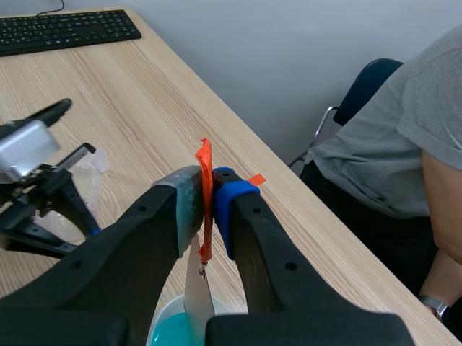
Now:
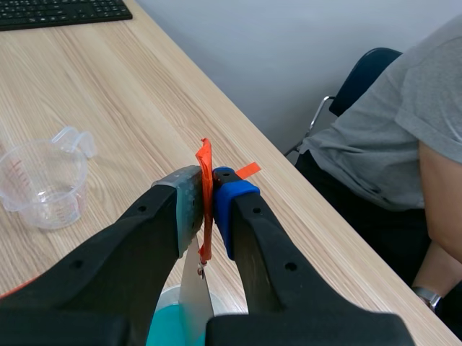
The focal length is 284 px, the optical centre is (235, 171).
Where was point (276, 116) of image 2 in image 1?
[281, 126]
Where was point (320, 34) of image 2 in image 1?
[322, 47]
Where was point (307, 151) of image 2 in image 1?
[312, 161]
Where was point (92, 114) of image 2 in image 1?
[104, 131]
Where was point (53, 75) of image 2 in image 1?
[67, 94]
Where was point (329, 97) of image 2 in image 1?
[333, 107]
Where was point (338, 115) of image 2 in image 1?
[342, 125]
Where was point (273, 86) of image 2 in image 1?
[278, 98]
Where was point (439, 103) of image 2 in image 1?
[439, 113]
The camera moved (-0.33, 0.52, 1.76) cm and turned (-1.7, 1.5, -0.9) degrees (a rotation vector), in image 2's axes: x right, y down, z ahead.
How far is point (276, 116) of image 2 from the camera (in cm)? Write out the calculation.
Same point in image 1: (281, 126)
Lens distortion: small
Corrected for the turn = (281, 126) rotated by (1.7, -1.5, 0.9) degrees = (274, 118)
Shift in x = 274 - 276 = -2 px, too small to triangulate
Depth by eye ≈ 106.6 cm
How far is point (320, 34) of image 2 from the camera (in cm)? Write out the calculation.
Same point in image 1: (322, 47)
Lens distortion: small
Corrected for the turn = (322, 47) rotated by (1.7, -1.5, 0.9) degrees = (317, 39)
Shift in y = 39 - 34 = 5 px, too small to triangulate
Depth by eye ≈ 81.3 cm
